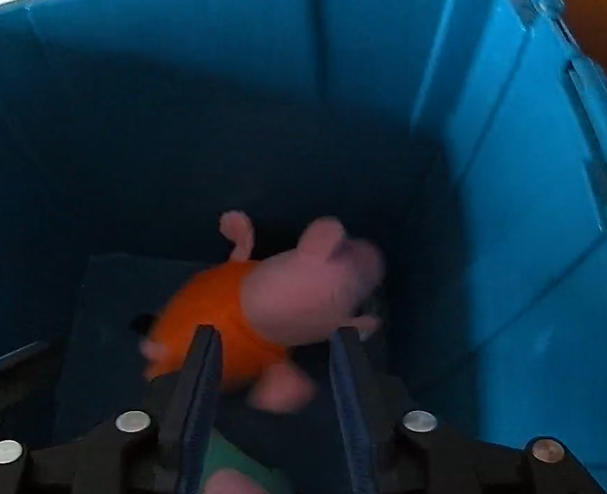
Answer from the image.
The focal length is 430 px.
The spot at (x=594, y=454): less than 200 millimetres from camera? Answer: yes
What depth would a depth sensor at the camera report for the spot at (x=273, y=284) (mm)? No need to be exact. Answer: ~294 millimetres
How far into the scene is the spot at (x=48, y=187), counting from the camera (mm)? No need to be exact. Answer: ~333 millimetres
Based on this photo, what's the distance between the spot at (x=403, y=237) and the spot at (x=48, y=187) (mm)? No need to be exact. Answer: ~313 millimetres
